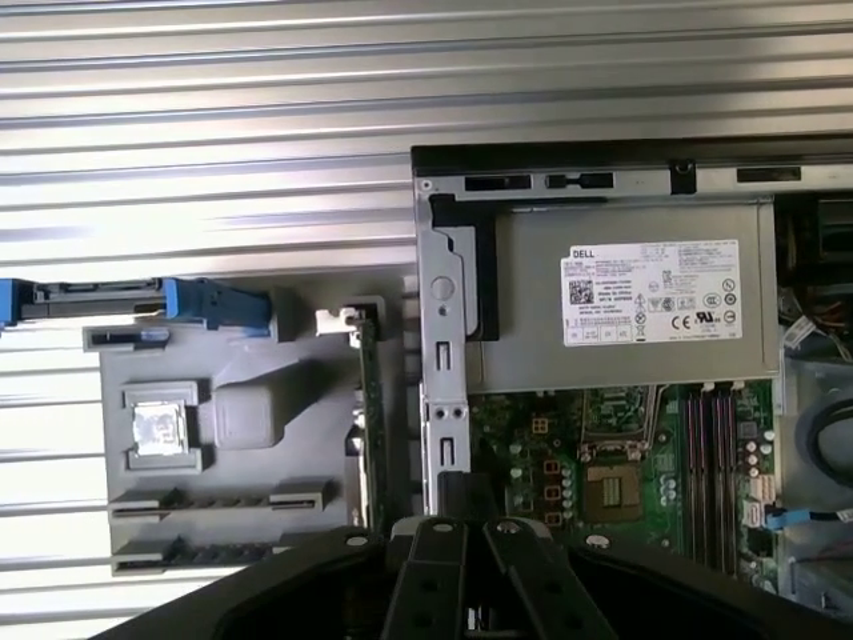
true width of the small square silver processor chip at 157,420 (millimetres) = 35
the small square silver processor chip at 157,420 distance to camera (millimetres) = 359
